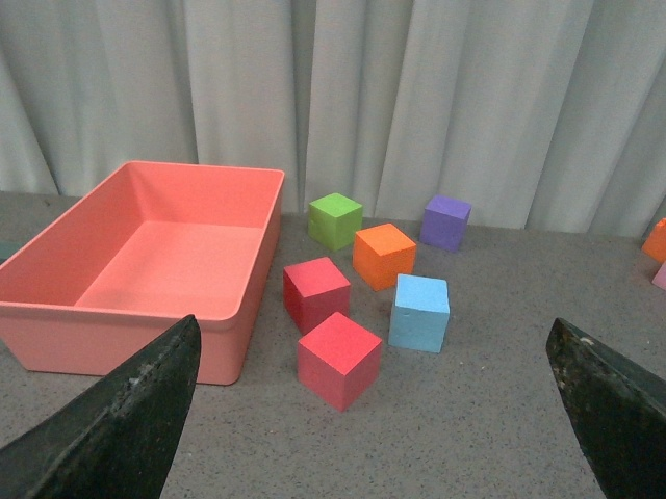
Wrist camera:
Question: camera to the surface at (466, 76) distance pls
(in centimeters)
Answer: about 60.9 centimeters

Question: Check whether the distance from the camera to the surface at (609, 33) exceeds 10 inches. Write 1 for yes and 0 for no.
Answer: 1

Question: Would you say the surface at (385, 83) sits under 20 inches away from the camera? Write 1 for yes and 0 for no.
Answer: 0

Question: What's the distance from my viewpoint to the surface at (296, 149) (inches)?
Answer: about 26.7 inches

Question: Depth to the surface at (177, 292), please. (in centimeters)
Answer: about 53.5 centimeters

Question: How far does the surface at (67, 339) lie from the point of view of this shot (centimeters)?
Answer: about 38.3 centimeters

